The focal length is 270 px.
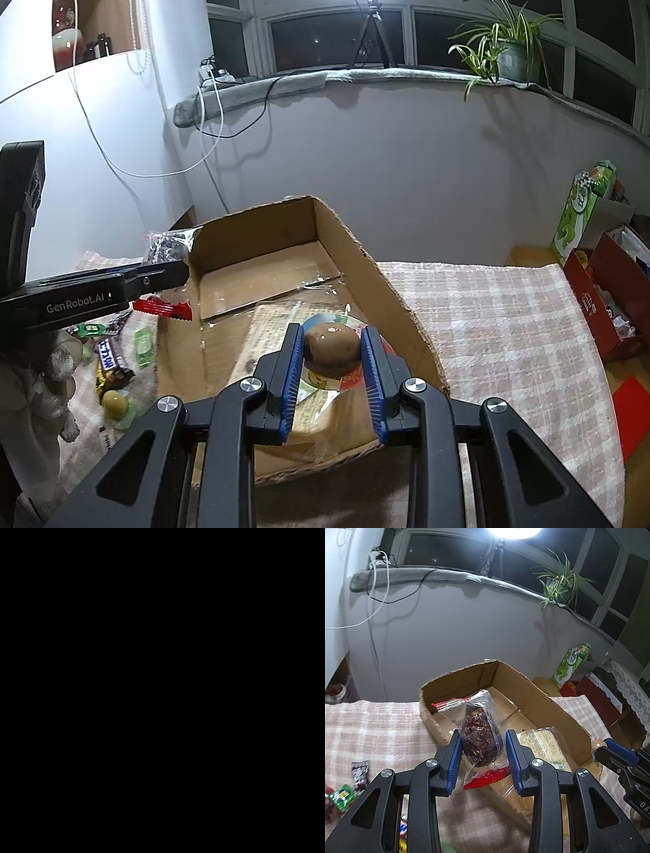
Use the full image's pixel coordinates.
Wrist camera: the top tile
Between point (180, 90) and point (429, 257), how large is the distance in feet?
2.884

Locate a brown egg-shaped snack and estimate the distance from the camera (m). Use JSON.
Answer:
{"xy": [331, 347], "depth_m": 0.111}

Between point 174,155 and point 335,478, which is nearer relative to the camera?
point 335,478

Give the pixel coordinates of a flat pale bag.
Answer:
(277, 334)

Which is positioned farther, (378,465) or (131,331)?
(131,331)

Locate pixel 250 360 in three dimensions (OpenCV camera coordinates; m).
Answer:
(-0.053, 0.068, 0.182)

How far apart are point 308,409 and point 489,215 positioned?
671 mm

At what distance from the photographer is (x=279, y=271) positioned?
29.9 centimetres

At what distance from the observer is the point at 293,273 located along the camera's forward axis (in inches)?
11.58

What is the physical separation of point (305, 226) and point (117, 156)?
51.7 centimetres

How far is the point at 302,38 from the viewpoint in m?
0.990

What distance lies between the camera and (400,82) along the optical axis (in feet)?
1.524

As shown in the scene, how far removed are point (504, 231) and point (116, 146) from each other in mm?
1006

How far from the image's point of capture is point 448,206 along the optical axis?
2.058 feet

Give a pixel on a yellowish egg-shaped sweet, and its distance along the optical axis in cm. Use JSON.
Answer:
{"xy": [115, 401], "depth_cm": 17.4}

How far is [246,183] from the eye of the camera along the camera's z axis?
69.8 centimetres

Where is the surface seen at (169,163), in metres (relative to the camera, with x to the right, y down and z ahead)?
(-0.437, -0.279, 0.645)

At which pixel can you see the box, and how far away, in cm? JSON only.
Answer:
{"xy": [386, 288], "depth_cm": 19.2}

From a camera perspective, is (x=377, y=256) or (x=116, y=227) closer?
(x=116, y=227)

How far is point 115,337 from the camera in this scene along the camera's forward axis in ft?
0.813

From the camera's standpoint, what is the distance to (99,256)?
0.387 meters
